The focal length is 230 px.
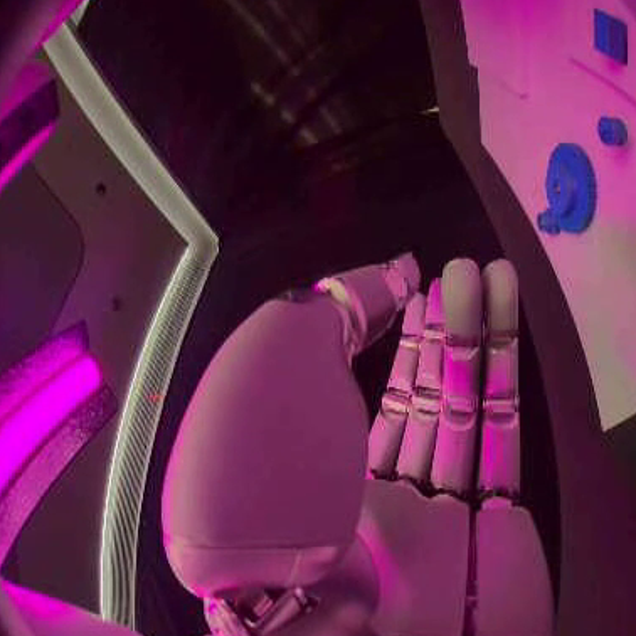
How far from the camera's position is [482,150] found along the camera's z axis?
29.4 cm

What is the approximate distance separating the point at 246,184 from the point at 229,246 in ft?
1.199

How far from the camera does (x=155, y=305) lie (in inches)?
54.93

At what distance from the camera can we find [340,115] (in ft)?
3.206

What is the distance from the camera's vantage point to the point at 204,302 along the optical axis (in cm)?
149.5

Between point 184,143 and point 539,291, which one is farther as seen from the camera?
point 184,143

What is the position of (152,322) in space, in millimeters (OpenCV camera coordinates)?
(-1143, -2, 1369)

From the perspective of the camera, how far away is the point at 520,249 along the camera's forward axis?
23.4 cm

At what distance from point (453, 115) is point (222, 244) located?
1628 mm

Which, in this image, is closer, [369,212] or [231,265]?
[369,212]

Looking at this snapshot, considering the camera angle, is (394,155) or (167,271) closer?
(394,155)

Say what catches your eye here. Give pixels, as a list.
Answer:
- gear (566,192)

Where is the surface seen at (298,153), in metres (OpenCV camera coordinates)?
(-0.124, -0.739, 1.187)

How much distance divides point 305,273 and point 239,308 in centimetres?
43.0

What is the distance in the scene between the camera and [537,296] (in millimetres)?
205

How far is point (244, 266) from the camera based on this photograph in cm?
132.7

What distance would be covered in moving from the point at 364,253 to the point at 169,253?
55.85 inches

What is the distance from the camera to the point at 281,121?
3.550 ft
